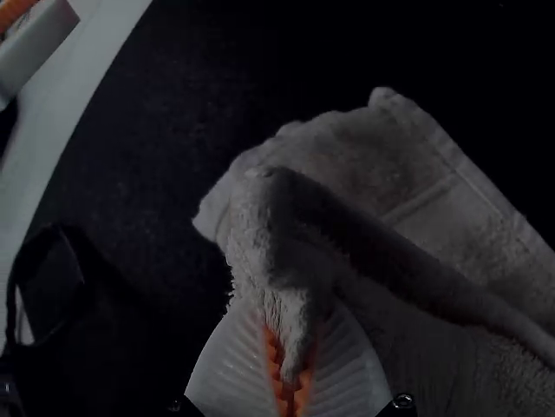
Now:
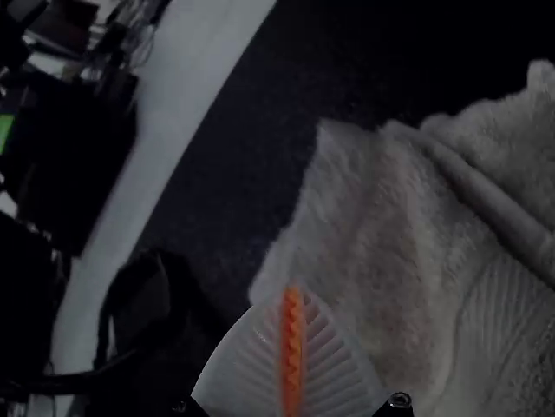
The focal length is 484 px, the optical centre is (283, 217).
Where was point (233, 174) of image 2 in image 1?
[121, 153]
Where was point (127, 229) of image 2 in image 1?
[21, 204]
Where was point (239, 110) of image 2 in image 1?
[123, 95]
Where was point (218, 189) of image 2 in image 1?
[109, 167]
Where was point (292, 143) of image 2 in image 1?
[174, 128]
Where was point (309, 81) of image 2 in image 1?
[186, 73]
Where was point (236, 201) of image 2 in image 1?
[126, 177]
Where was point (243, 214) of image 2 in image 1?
[134, 188]
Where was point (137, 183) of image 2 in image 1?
[25, 160]
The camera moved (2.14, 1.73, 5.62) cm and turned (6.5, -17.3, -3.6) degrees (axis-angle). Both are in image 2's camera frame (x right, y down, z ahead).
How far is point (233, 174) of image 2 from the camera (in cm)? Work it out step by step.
In image 1: (121, 153)
Lens distortion: too large to triangulate
Depth by eye ≈ 33.6 cm
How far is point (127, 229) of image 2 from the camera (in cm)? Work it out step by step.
In image 1: (21, 204)
Lens distortion: too large to triangulate
Depth by eye ≈ 56.5 cm
